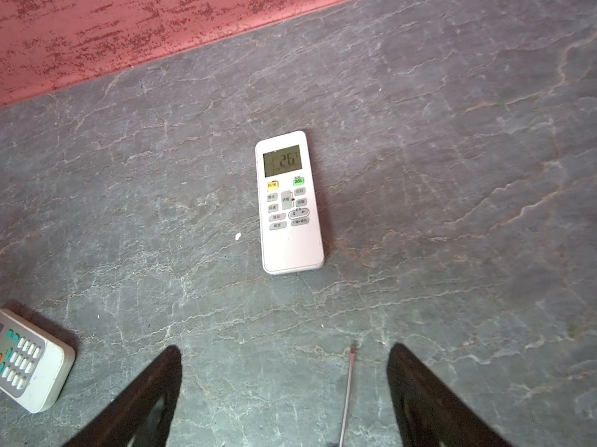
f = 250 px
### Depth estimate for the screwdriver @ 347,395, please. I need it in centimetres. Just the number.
19.2

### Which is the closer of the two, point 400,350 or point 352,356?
point 400,350

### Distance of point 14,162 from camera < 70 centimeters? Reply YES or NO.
YES

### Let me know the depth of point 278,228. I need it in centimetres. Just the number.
22.6

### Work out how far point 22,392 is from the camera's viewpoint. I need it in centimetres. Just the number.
22.9

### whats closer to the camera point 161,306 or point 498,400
point 498,400

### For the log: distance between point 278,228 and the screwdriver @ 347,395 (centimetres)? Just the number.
13.2

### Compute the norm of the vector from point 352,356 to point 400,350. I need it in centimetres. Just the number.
11.5

